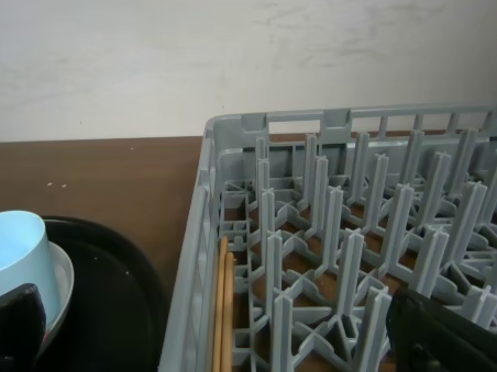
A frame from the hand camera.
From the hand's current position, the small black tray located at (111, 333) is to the left.
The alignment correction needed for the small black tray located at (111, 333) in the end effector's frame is 0.08 metres left and 0.17 metres down.
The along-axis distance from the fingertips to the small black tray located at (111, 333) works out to 0.14 metres.
